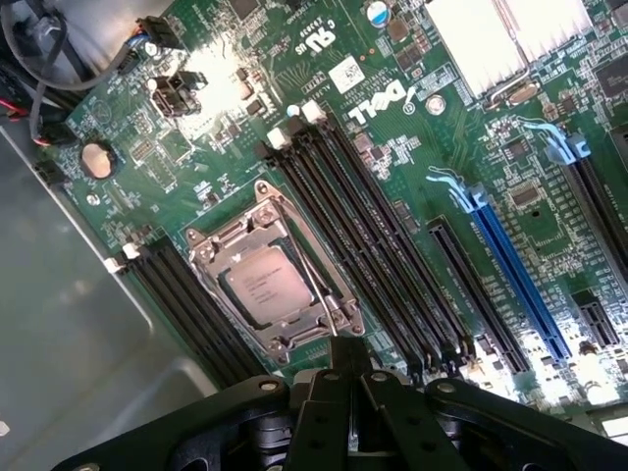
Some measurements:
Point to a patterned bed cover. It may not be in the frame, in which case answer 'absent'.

absent

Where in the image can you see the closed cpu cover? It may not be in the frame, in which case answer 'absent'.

(324,305)

